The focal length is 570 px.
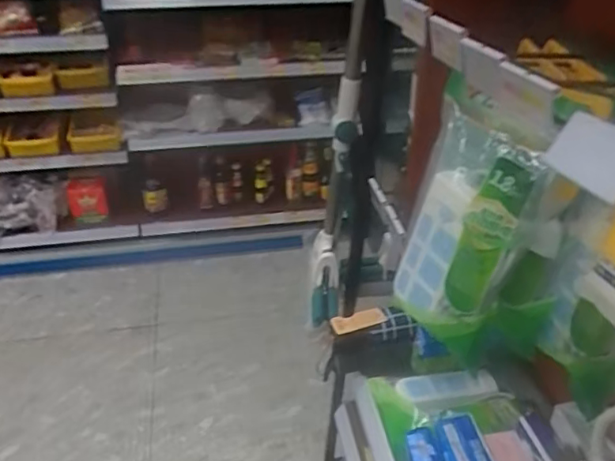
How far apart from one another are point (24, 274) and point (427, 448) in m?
2.424

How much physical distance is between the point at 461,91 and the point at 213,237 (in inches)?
92.82

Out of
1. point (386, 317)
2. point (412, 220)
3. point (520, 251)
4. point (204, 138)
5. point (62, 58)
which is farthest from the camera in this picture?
point (204, 138)

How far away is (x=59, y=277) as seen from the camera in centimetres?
268.4

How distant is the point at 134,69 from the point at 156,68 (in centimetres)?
13.7

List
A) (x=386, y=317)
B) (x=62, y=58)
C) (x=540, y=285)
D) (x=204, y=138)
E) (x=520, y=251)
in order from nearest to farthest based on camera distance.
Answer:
(x=520, y=251) < (x=540, y=285) < (x=386, y=317) < (x=62, y=58) < (x=204, y=138)

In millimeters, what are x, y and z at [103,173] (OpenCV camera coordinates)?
(-941, -265, 2627)

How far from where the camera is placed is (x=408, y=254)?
688 mm

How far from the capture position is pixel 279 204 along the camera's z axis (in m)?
2.747

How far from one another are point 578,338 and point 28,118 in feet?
8.057

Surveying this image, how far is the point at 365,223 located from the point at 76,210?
1.950m

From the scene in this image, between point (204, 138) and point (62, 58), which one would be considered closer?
point (62, 58)

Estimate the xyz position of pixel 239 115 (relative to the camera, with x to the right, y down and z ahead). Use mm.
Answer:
(-320, -544, 2688)

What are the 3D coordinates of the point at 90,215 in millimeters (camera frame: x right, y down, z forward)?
(-1043, -74, 2731)

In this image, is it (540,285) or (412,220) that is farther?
(412,220)

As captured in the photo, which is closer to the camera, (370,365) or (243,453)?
(370,365)

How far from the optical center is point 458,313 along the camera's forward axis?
0.632 metres

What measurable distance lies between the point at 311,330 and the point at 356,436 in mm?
333

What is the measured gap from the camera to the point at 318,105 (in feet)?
8.590

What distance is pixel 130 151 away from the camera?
8.912 feet

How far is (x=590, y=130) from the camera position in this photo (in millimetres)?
402

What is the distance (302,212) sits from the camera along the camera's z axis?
8.934 feet

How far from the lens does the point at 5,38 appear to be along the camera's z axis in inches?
81.07
